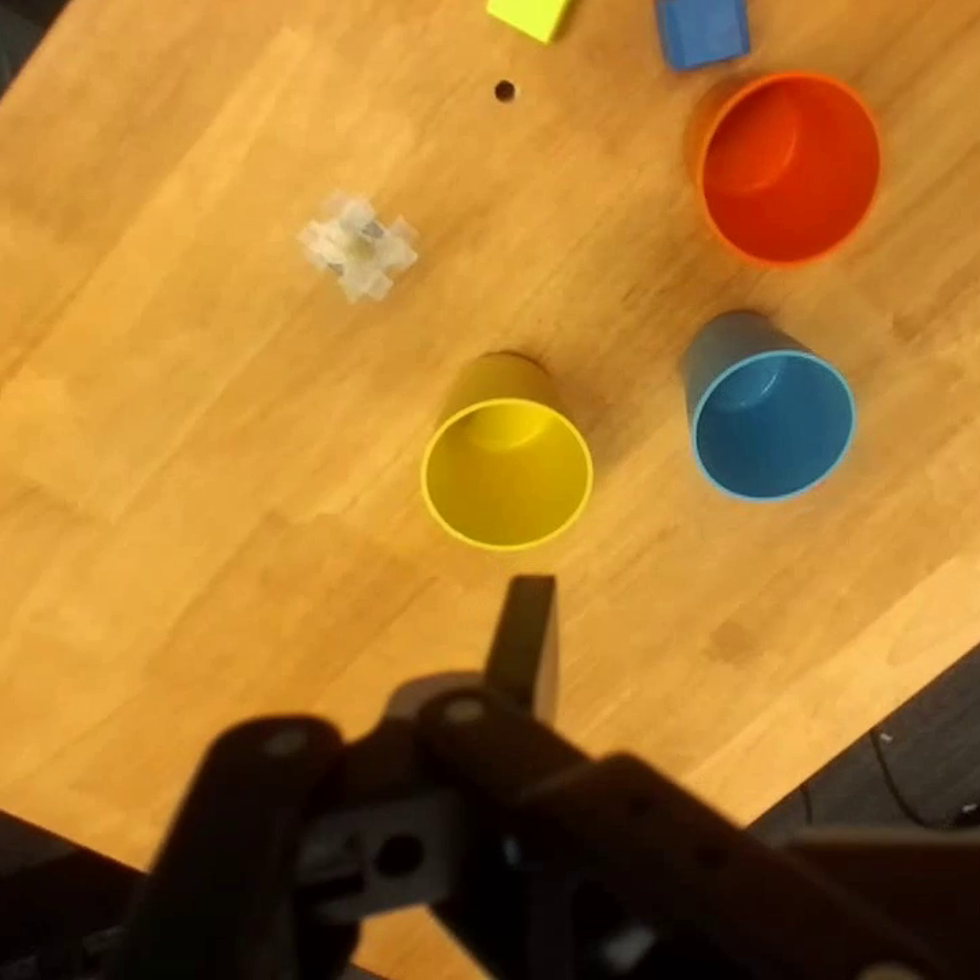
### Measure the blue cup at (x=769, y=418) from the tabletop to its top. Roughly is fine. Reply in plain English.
The blue cup at (x=769, y=418) stands 8 cm high.

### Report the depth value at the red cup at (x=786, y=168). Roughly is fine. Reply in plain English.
The camera is separated from the red cup at (x=786, y=168) by 48 cm.

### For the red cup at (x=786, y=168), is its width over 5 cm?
Yes

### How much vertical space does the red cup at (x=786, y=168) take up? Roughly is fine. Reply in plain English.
The red cup at (x=786, y=168) stands 7 cm high.

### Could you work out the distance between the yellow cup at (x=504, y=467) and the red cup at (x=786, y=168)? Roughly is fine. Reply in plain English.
The distance separating the yellow cup at (x=504, y=467) and the red cup at (x=786, y=168) is roughly 21 cm.

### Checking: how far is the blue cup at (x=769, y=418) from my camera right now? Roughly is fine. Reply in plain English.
The camera is separated from the blue cup at (x=769, y=418) by 53 cm.

